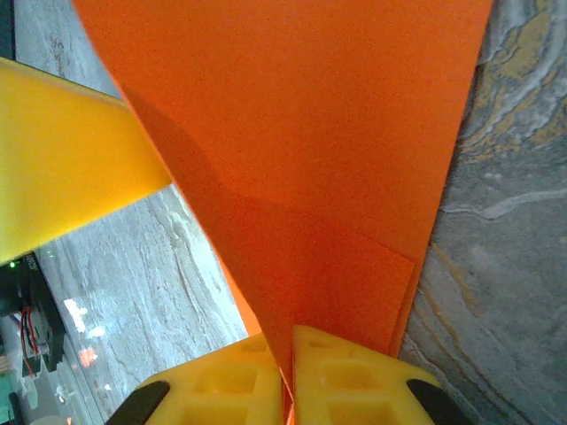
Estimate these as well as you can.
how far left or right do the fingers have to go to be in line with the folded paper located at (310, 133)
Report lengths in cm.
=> 0.5 cm right
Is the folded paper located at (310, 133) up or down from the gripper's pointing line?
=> up
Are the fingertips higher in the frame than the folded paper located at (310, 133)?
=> no
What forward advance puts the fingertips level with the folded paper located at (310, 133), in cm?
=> roughly 1.2 cm
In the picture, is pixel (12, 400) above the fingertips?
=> no
